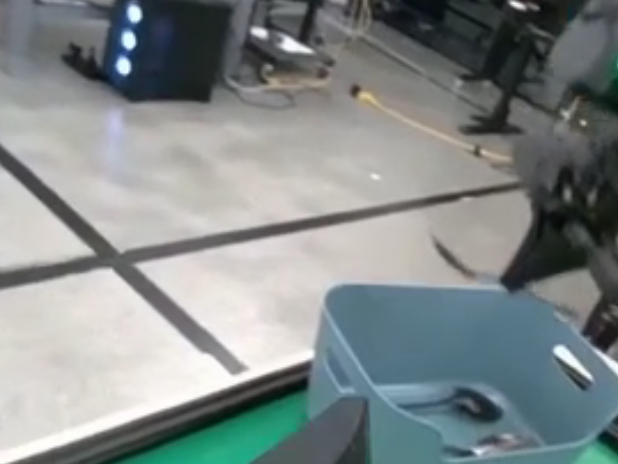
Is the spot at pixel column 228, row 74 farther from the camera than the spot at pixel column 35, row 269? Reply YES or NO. YES
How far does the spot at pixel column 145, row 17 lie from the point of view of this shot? 3.23 meters
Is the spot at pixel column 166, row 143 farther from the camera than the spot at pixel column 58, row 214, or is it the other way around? The spot at pixel column 166, row 143
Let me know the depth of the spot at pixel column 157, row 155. 3.02 meters
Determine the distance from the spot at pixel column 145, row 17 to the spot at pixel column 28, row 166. 0.90 meters
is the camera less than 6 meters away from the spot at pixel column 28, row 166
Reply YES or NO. YES
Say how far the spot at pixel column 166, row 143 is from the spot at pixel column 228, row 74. 0.87 meters
